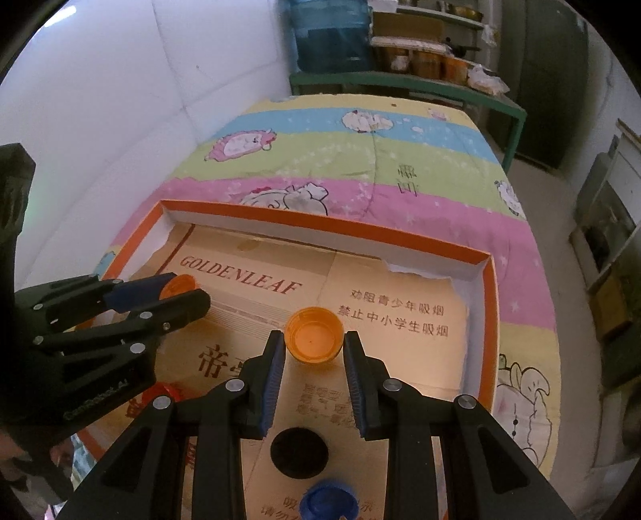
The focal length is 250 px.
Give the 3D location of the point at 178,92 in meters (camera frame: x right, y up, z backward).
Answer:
(-0.235, 0.310, -0.286)

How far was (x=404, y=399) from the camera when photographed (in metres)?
0.069

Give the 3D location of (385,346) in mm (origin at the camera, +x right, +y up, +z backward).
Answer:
(42, -44, -141)

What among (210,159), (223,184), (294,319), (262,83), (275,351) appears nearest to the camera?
(275,351)

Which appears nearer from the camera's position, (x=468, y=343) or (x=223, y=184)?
(x=468, y=343)

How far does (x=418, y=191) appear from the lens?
22.7 cm

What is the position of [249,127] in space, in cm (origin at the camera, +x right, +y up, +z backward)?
(-11.9, 26.1, -37.5)

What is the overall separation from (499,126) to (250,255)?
2.093 meters

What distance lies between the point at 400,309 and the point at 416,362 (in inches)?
1.45

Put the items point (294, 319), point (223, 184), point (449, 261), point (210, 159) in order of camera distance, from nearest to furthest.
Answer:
point (294, 319) → point (449, 261) → point (223, 184) → point (210, 159)

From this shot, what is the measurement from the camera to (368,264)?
0.178 meters

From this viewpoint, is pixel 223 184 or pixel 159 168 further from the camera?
pixel 159 168

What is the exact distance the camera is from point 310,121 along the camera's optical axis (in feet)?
1.174

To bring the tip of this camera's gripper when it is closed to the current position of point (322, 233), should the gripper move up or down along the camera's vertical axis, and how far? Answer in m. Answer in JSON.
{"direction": "up", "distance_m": 0.066}

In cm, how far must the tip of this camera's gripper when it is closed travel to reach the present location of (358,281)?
5.9

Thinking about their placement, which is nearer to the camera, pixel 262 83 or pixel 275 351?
pixel 275 351

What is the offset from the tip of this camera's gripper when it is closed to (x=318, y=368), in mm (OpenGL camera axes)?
(0, -19, -8)

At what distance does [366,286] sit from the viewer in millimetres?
168

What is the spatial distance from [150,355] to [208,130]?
0.464m

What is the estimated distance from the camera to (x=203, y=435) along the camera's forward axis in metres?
0.053

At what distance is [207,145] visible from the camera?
1.186ft

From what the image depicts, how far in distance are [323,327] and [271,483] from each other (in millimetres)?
100

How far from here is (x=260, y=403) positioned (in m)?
0.072

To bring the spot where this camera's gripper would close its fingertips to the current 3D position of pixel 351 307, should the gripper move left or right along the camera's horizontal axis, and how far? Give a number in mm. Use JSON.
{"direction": "right", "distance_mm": 22}

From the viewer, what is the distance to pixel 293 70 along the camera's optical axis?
642 mm

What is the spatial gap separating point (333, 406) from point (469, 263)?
5.03 inches
